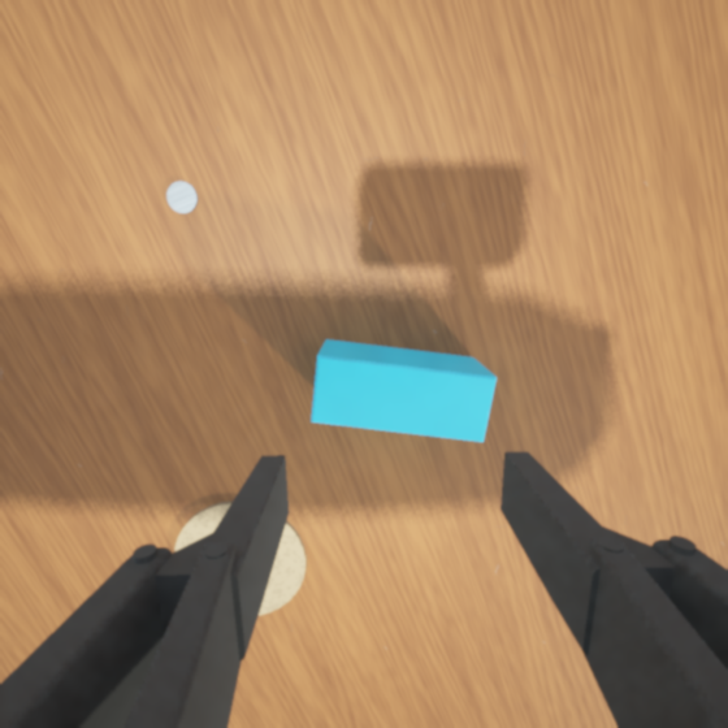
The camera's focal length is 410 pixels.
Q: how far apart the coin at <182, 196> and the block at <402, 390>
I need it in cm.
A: approx 17.7 cm
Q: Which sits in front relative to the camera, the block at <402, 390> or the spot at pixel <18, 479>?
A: The block at <402, 390> is closer to the camera.
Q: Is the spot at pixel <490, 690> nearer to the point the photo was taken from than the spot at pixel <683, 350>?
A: nope
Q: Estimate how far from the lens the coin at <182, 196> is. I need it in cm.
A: It's 24.9 cm away.
